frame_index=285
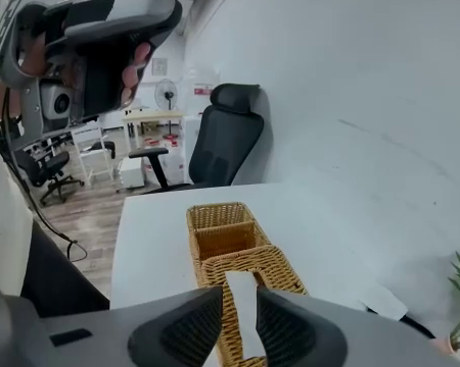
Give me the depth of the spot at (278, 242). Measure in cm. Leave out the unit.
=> 35.4
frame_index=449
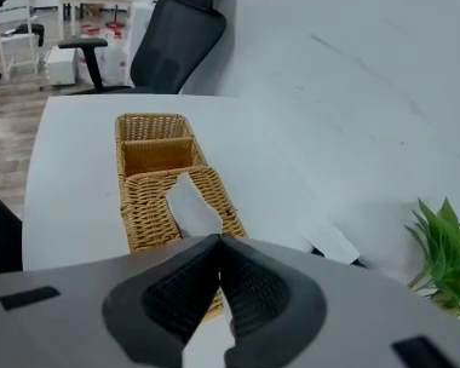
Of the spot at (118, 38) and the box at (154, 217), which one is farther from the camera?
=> spot at (118, 38)
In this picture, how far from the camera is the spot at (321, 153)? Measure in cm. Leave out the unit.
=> 41.9
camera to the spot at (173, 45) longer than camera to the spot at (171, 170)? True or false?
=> True
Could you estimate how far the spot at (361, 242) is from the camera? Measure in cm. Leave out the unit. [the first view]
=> 31.6
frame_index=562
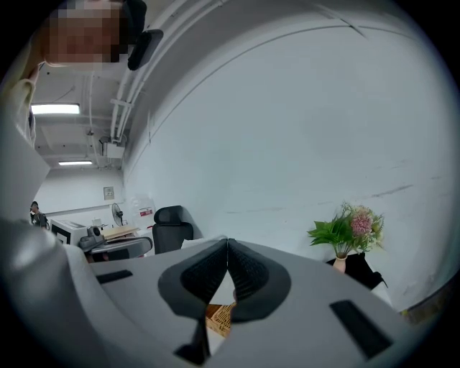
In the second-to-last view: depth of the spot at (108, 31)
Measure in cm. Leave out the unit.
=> 105.9
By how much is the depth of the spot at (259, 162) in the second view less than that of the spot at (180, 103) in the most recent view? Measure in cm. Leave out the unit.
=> 41.6
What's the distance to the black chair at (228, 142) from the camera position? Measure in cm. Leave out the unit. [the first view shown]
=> 84.8
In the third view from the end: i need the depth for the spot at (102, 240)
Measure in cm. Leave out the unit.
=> 111.3
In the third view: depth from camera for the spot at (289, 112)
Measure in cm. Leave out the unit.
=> 41.4
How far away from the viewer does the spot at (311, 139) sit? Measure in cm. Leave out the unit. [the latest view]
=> 38.0
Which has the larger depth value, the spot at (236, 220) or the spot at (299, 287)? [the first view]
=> spot at (236, 220)
